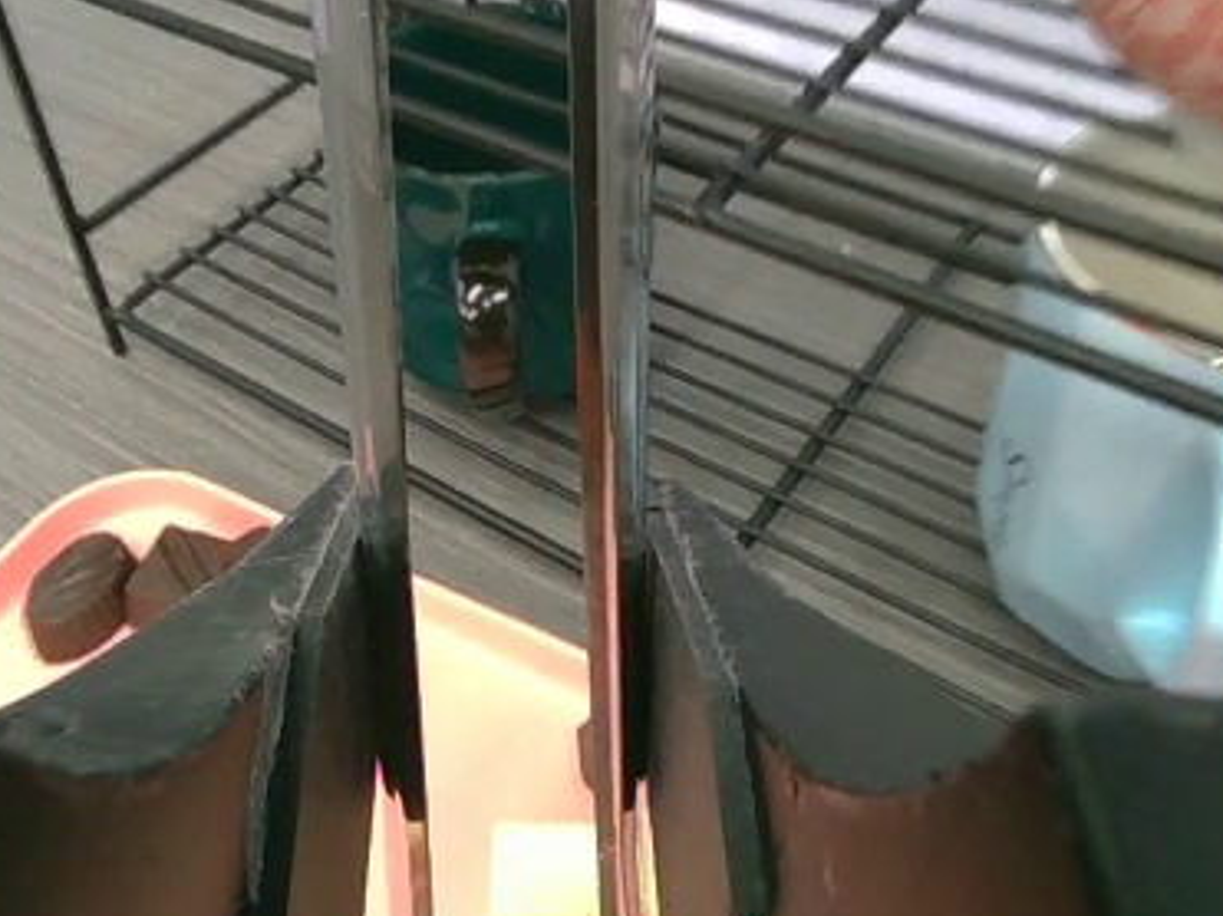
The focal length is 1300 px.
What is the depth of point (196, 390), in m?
0.406
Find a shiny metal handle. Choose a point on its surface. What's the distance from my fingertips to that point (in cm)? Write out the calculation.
Where the fingertips would meet: at (514, 514), depth ≈ 14.9 cm
Shiny metal handle: at (486, 261), depth ≈ 31.0 cm
Ahead = object depth − fingertip depth = 31.0 − 14.9 = 16.1 cm
Right of the fingertips ≈ -1.0 cm
Down from the fingertips ≈ -4.1 cm
Straight-line distance = √(ahead² + right² + down²) = √(16.1² + (-1.0)² + (-4.1)²) = 16.6 cm
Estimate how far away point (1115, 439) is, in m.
0.243
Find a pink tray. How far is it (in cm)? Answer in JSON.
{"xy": [502, 680], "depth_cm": 32.0}
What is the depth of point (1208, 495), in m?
0.218
